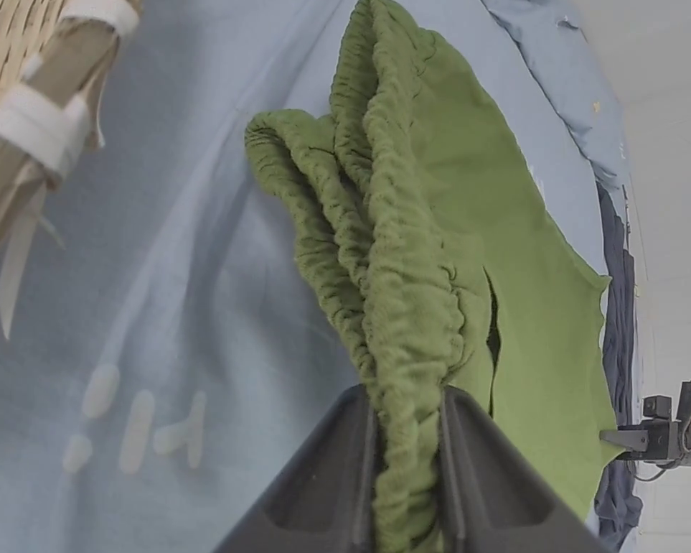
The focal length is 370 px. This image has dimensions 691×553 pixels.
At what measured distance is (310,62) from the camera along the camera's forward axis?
173 mm

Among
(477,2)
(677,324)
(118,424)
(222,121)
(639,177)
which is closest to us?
(118,424)

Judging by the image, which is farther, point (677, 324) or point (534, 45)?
point (677, 324)

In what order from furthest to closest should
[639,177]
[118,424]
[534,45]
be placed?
[639,177]
[534,45]
[118,424]

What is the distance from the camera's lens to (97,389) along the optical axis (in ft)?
0.342

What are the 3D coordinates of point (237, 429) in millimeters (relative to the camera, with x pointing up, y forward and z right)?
(-57, 136, -40)

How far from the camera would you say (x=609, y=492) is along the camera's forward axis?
44.8 centimetres

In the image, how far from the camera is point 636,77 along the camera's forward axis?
42.45 inches

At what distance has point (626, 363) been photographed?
0.601 m

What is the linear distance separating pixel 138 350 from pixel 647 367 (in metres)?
1.101

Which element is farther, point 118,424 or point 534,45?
point 534,45

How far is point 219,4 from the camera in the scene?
0.139m

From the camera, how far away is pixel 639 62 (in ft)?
3.537

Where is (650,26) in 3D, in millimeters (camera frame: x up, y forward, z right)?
(1036, 1028, 1315)

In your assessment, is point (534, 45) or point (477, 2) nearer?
point (477, 2)

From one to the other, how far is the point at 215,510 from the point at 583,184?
2.260ft

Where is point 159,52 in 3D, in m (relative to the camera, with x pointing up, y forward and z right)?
(0.082, 0.122, -0.076)

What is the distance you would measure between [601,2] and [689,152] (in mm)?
782

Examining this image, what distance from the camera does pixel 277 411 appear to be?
5.87 inches

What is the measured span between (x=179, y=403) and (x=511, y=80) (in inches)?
18.40

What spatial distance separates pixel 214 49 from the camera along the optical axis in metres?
0.137

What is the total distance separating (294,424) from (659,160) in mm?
1323

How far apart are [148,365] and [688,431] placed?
60.1cm
